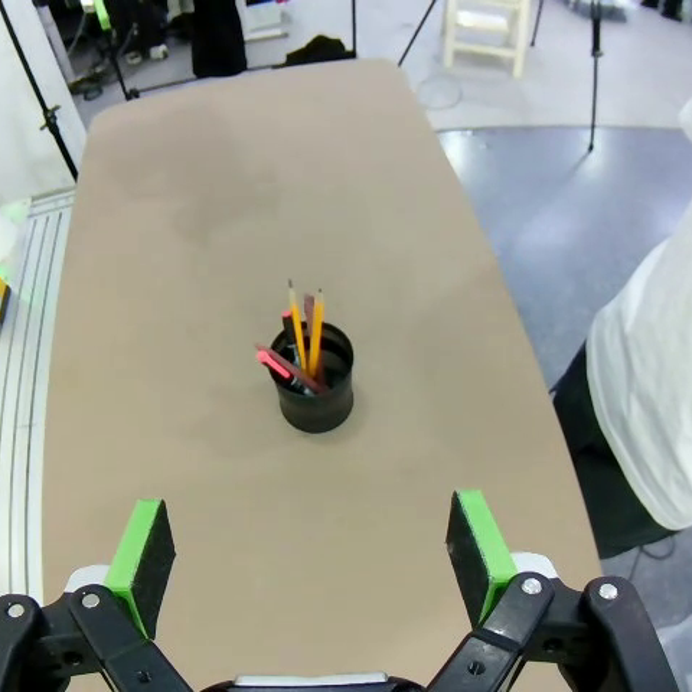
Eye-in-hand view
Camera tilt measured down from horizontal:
61°
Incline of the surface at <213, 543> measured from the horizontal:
0°
